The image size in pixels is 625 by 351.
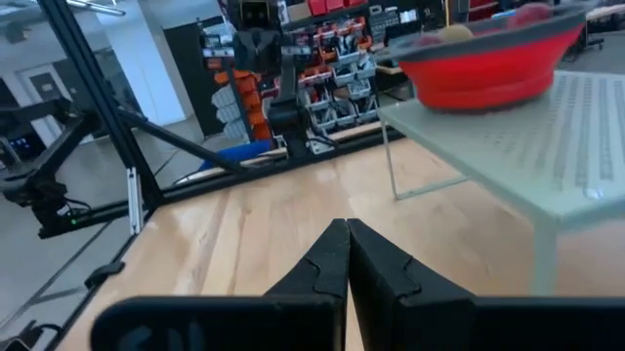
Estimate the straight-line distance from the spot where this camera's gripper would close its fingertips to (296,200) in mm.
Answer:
493

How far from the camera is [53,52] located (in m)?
4.315

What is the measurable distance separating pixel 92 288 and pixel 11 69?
5534 mm

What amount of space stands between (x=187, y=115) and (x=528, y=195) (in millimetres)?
5453

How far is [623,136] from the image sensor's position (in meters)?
0.223

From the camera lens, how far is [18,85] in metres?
4.286

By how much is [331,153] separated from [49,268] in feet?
8.922

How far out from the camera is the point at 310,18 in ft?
7.247

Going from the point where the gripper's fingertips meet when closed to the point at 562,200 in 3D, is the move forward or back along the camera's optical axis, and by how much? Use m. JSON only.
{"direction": "forward", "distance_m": 0.068}

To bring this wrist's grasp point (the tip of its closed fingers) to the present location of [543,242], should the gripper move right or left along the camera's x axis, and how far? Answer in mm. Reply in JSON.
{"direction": "right", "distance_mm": 124}

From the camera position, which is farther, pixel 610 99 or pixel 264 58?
pixel 264 58

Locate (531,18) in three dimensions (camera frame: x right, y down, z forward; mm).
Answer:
(248, -181, 354)

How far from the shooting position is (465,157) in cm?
25.5

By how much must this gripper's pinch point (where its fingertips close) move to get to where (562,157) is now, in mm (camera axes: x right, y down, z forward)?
(164, -32, 109)

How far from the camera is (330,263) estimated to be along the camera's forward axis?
0.071 metres

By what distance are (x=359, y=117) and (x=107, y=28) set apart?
14.346 feet

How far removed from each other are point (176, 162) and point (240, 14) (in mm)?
3781

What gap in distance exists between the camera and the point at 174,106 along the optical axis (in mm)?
5018

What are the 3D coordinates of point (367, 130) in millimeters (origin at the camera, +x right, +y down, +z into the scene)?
(139, -121, 818)

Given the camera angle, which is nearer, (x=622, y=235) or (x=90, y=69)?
(x=622, y=235)

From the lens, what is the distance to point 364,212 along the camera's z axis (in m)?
0.505

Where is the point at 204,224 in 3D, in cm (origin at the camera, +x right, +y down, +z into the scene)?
(-21.1, 9.2, 60.4)

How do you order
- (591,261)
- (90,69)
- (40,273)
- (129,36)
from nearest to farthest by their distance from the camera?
(591,261)
(90,69)
(40,273)
(129,36)

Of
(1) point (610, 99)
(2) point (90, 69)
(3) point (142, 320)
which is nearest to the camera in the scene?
(3) point (142, 320)

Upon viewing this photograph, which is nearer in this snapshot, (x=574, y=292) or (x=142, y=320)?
(x=142, y=320)

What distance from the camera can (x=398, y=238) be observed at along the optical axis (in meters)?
0.424

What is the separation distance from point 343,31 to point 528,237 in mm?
2220
